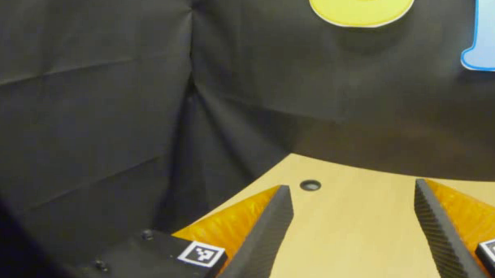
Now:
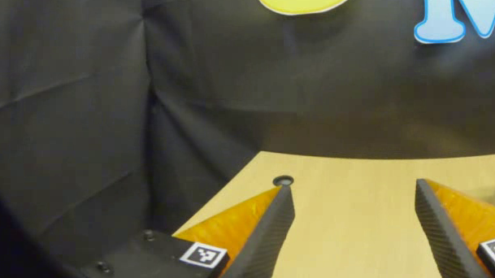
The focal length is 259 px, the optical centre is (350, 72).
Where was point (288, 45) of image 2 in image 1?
[336, 55]
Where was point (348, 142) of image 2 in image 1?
[379, 156]
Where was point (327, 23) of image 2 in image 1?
[376, 37]
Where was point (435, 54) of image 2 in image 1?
[478, 80]
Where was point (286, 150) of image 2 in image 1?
[318, 156]
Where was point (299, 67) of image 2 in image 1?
[344, 78]
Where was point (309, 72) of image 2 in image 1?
[353, 84]
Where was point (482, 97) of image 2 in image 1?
out of view
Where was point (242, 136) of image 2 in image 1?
[275, 137]
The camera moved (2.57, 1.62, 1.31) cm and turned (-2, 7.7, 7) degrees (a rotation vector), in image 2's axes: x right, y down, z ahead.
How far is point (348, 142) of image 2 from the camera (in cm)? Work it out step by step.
Same point in image 1: (379, 156)
Lens distortion: too large to triangulate
Depth by eye: about 72.2 cm
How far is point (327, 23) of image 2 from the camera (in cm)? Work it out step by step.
Same point in image 1: (376, 37)
Lens distortion: too large to triangulate
Depth by eye: about 64.4 cm
